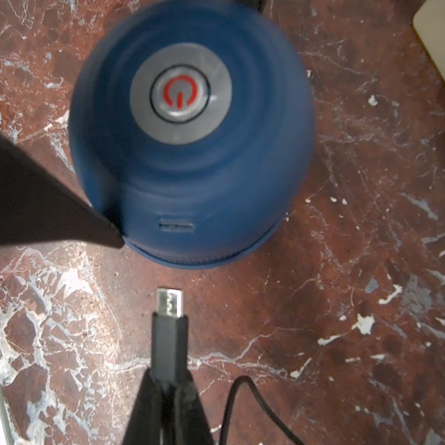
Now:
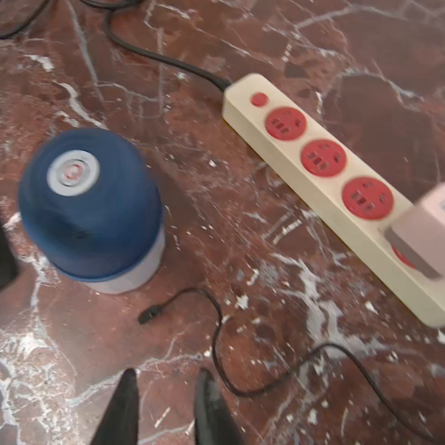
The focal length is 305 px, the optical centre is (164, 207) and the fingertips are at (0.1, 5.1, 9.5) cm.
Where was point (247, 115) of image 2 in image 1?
out of view
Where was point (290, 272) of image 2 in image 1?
out of view
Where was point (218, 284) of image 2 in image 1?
[334, 288]
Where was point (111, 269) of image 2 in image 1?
[198, 261]
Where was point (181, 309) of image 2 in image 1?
[273, 305]
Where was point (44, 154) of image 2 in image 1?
[134, 34]
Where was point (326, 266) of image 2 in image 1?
out of view
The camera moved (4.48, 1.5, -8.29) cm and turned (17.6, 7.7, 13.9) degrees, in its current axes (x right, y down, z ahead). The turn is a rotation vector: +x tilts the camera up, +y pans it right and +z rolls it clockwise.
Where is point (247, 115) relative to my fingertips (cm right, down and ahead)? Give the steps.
Same point in image 1: out of view, so can't triangulate
Depth by eye ≈ 28.9 cm
Right of the camera ≈ 7.9 cm
Down from the camera ≈ -8.1 cm
From the fingertips = (right, down, depth) − fingertips = (7.9, -8.1, 28.9) − (0.1, 5.1, 9.5) = (7.8, -13.2, 19.4) cm
Between the fingers? no
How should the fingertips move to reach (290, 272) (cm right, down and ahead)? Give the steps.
Same point in image 1: out of view, so can't triangulate
Depth by eye ≈ 25.1 cm
Right of the camera ≈ 10.4 cm
Down from the camera ≈ 4.9 cm
From the fingertips = (right, down, depth) − fingertips = (10.4, 4.9, 25.1) − (0.1, 5.1, 9.5) = (10.3, -0.2, 15.6) cm
Between the fingers? no
